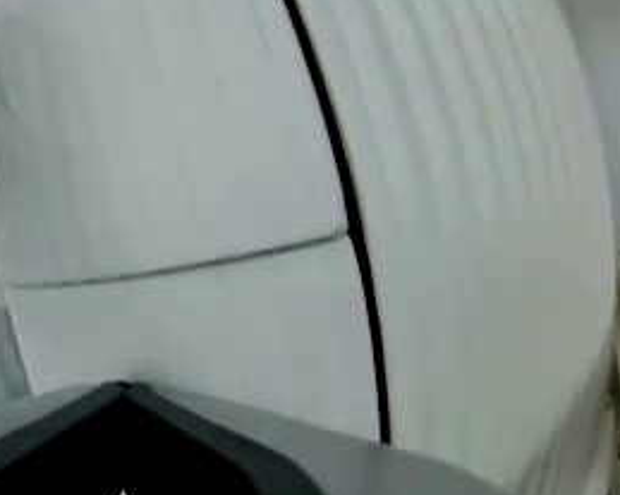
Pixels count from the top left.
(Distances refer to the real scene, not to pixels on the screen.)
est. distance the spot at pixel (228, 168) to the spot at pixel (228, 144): 6 mm.
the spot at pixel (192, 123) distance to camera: 91 mm.
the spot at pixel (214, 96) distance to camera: 90 mm.
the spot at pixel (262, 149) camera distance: 91 mm.
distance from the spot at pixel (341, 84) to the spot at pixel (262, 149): 27 mm.
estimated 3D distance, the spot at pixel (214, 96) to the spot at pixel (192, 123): 9 mm.
